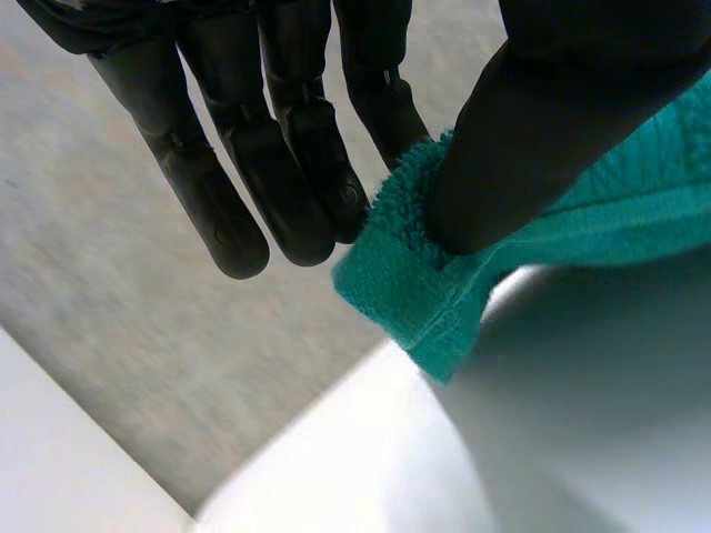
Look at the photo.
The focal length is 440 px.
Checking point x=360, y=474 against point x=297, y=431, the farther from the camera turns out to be point x=297, y=431.
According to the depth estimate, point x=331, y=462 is 0.417 m from the camera.
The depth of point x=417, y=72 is 0.619 m.
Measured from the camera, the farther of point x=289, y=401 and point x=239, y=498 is point x=289, y=401.
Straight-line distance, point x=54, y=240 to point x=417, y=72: 0.533 m.
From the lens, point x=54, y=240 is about 0.548 m away.
